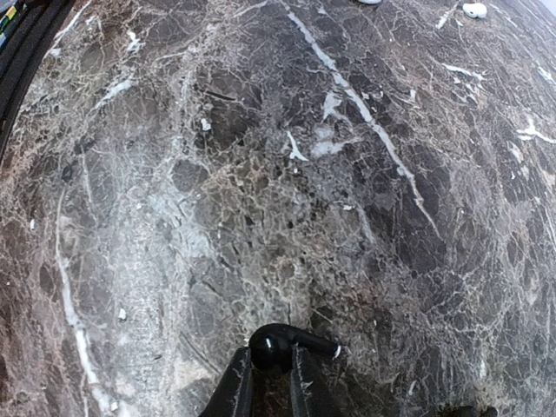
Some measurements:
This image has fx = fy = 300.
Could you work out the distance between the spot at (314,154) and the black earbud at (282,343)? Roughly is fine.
Roughly 9 cm

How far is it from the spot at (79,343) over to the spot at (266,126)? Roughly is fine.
Roughly 13 cm

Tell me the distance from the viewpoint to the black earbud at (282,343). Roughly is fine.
Roughly 9 cm

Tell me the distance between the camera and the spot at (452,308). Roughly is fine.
Roughly 11 cm

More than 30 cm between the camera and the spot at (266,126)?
No

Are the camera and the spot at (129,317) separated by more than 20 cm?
No

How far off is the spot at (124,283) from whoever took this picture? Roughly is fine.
Roughly 11 cm

